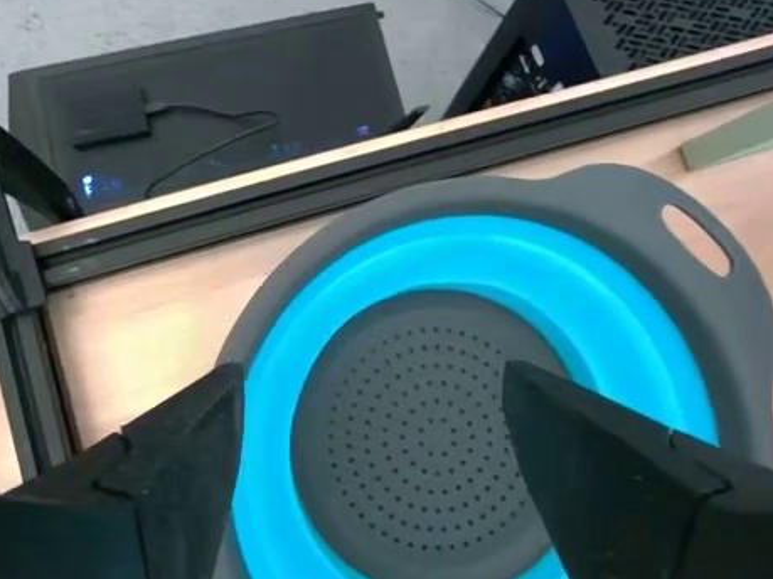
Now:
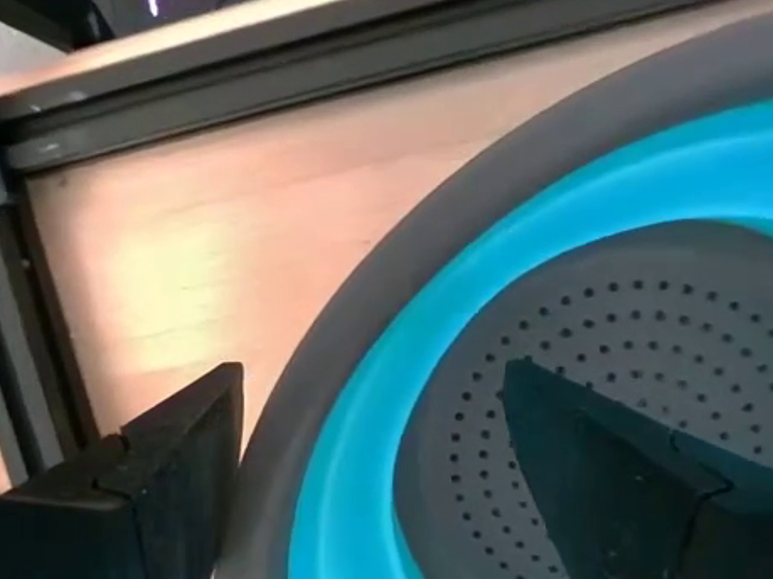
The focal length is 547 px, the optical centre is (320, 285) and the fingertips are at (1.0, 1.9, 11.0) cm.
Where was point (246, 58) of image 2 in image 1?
[190, 217]
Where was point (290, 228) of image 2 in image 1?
[217, 315]
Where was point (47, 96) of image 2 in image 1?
[73, 241]
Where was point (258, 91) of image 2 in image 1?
[197, 234]
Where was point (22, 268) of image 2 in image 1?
[44, 349]
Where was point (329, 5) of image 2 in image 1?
[242, 188]
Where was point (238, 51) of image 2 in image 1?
[188, 213]
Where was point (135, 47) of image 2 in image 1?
[125, 213]
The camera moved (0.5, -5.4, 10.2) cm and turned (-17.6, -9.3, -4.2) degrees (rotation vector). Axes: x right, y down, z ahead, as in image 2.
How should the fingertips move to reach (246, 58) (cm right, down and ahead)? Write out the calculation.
In image 1: (190, 217)
Lens distortion: small
Corrected for the turn = (190, 217) rotated by (17.6, 9.3, 4.2) degrees = (286, 31)
Disparity in x = 286 - 246 = 40 px
Pixels from centre = 286 - 320 = -34 px
Depth = (focal length * move right - pixels from centre * move ahead) / disparity = (547 * 0.5 - (-34) * 10.2) / 40 = (273.5 - (-346.8)) / 40 = 620.3 / 40 = 15.5 cm
Right of the camera = (x - centre x) * depth / focal length = (246 - 320) * 15.5 / 547 = -2.1 cm
Down from the camera = (y - centre y) * depth / focal length = (58 - 285) * 15.5 / 547 = -6.4 cm
From the fingertips = (right, down, depth) - fingertips = (-2.1, -6.4, 15.5) - (1.0, 1.9, 11.0) = (-3.1, -8.3, 4.5) cm
Would the fingertips close on that exact spot? no
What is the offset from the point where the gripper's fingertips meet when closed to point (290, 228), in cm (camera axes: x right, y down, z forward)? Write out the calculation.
In image 1: (217, 315)
Lens distortion: small
Corrected for the turn = (217, 315) rotated by (17.6, 9.3, 4.2) degrees = (310, 140)
Disparity in y = 140 - 228 = -88 px
Pixels from centre = 140 - 285 = -145 px
Depth = (focal length * move down - pixels from centre * move ahead) / disparity = (547 * (-5.4) - (-145) * 10.2) / (-88) = (-2953.8 - (-1479)) / (-88) = -1474.8 / (-88) = 16.8 cm
Right of the camera = (x - centre x) * depth / focal length = (290 - 320) * 16.8 / 547 = -0.9 cm
Down from the camera = (y - centre y) * depth / focal length = (228 - 285) * 16.8 / 547 = -1.8 cm
From the fingertips = (right, down, depth) - fingertips = (-0.9, -1.8, 16.8) - (1.0, 1.9, 11.0) = (-1.9, -3.7, 5.8) cm
Would the fingertips close on that exact spot? no
